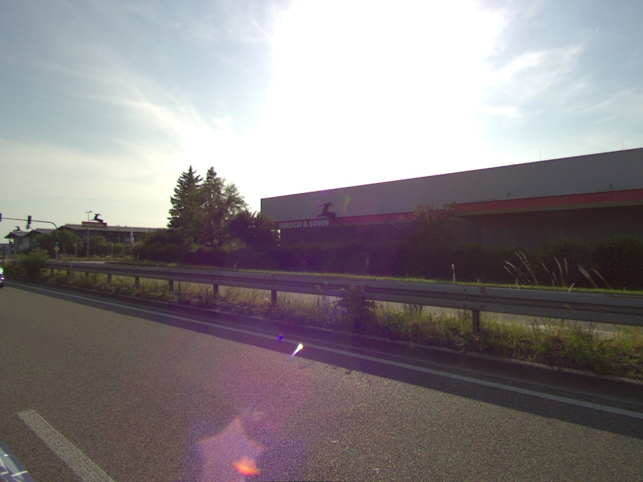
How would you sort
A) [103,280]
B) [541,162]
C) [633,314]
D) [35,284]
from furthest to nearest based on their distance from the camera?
1. [541,162]
2. [35,284]
3. [103,280]
4. [633,314]

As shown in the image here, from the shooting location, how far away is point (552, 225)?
33.8 meters

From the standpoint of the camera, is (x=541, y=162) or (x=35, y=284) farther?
(x=541, y=162)

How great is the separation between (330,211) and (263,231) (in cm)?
939

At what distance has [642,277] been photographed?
72.8 ft

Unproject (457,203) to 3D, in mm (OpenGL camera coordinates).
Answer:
(12933, 3502, -38662)

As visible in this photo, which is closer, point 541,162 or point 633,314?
point 633,314

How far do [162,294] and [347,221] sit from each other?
1482 inches

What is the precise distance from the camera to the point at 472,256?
28.0 m

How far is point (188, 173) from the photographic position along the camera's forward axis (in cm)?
6881

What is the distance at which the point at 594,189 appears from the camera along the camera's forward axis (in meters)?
31.9

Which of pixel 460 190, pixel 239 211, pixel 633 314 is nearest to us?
pixel 633 314

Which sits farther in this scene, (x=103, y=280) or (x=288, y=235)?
(x=288, y=235)

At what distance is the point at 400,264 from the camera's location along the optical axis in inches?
1231

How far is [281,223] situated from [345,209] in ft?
34.7

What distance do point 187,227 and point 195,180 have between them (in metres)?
19.5

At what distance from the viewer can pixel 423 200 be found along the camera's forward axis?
40860 mm

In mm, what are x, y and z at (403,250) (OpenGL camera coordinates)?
(6314, -746, -31236)

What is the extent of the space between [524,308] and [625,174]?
109ft

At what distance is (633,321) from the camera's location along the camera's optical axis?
14.3ft

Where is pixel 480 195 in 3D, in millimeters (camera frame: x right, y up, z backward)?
(14506, 4062, -37381)

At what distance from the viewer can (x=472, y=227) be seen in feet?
125

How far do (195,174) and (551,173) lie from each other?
54.1 metres
